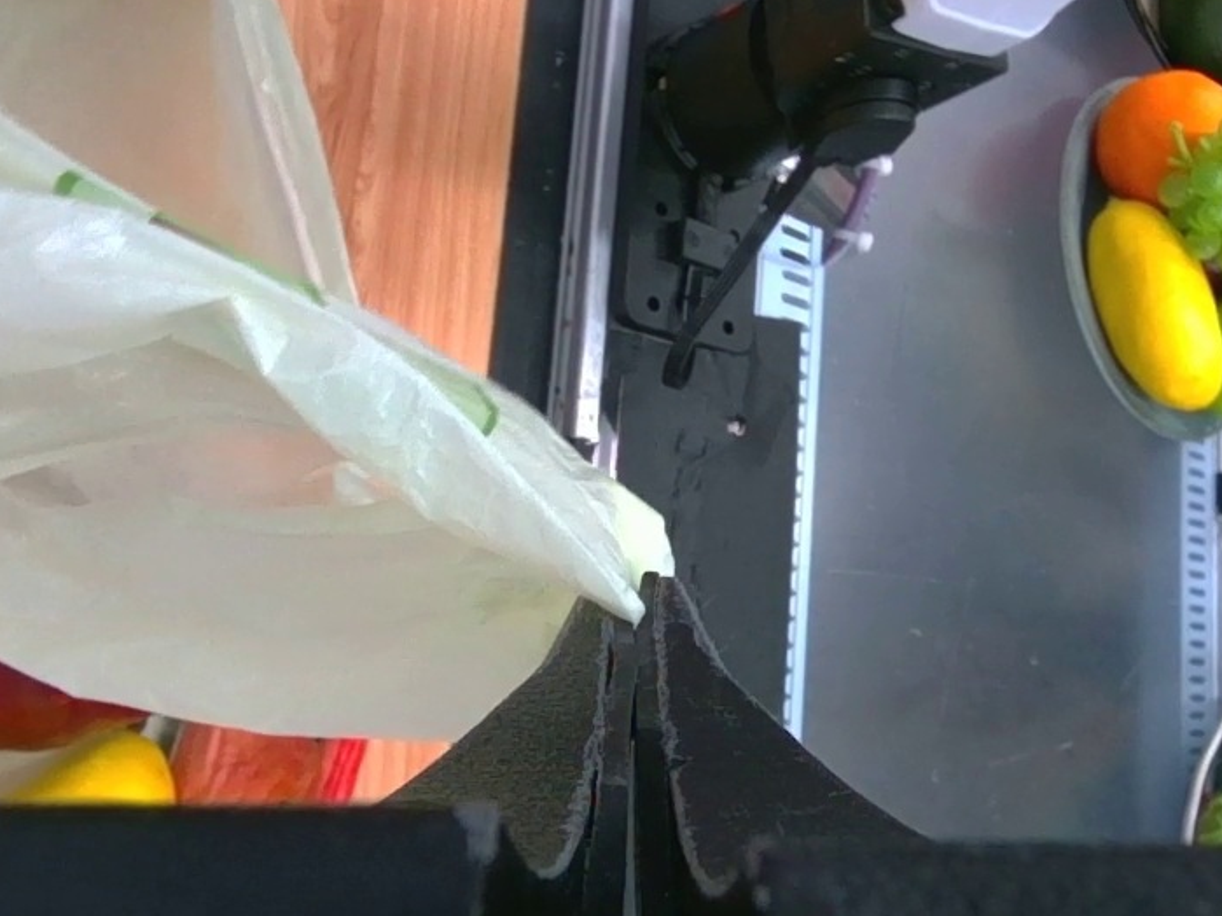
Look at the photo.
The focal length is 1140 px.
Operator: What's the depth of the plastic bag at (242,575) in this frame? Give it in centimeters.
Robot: 16.4 cm.
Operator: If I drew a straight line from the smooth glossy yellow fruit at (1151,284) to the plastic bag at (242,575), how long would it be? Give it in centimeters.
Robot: 56.6 cm.
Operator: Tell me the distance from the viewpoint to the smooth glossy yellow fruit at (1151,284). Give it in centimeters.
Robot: 60.8 cm.
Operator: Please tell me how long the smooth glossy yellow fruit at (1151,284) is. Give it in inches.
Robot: 4.8 in.
